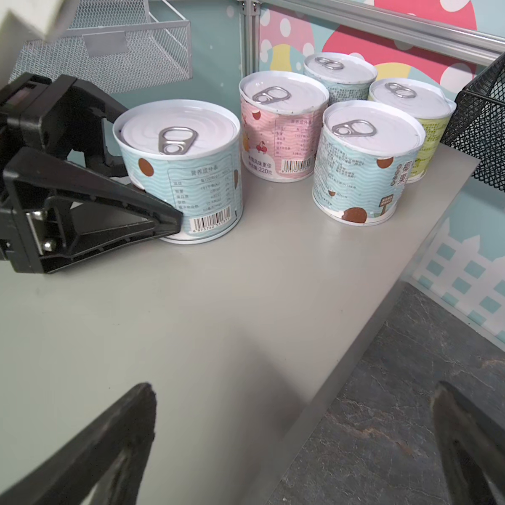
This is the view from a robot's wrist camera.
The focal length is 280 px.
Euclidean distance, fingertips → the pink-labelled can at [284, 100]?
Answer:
It measures 20.4 centimeters.
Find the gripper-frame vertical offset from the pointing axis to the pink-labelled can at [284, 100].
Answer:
The up/down move of the end effector in its own frame that lines it up with the pink-labelled can at [284, 100] is 7.9 centimeters up.
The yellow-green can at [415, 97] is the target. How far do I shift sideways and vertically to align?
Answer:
Move the gripper 11.3 centimeters right and 8.1 centimeters up.
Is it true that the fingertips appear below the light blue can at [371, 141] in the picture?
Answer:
Yes.
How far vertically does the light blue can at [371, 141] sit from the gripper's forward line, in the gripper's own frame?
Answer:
Target offset 5.7 centimeters up.
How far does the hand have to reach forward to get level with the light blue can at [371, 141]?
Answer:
14.3 centimeters in the pointing direction.
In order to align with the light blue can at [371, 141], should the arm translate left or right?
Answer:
Right!
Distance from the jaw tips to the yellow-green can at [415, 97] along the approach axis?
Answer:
Roughly 21.7 centimeters ahead of the tips.
